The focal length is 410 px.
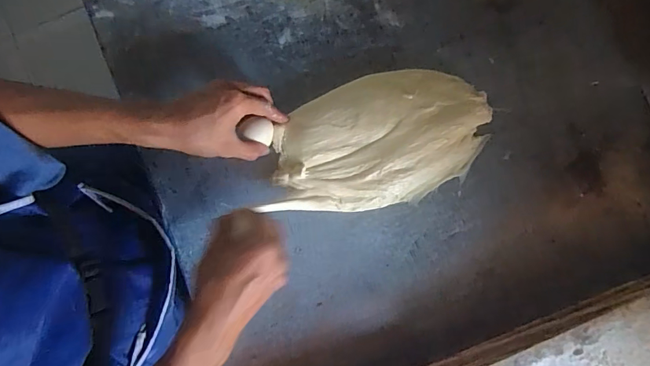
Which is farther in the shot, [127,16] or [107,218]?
[127,16]

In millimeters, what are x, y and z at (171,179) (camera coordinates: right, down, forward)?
(-194, -4, 513)

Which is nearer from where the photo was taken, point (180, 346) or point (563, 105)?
point (180, 346)

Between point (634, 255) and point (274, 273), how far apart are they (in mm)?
447

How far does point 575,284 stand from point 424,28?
0.368 m

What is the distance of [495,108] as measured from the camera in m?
0.529

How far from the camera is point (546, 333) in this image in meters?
0.457

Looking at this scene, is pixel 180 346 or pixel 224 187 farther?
pixel 224 187

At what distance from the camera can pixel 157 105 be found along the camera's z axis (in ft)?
1.387

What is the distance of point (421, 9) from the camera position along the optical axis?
0.531m

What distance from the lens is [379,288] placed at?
50.9cm

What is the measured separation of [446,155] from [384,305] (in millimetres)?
196

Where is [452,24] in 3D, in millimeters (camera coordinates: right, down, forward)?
(165, -207, 534)

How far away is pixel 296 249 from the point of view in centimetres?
51.0

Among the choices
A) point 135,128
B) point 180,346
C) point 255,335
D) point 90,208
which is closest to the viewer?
point 180,346

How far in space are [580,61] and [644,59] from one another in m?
1.286

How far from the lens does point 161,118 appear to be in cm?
40.9

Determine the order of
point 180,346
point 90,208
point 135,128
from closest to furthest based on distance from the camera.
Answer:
1. point 180,346
2. point 135,128
3. point 90,208

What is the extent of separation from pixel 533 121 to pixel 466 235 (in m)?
0.171

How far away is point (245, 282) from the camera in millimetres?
366

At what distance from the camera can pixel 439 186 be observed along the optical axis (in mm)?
522

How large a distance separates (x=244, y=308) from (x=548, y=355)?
0.321m

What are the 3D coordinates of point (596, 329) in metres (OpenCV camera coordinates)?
(0.286, 0.154, 0.449)
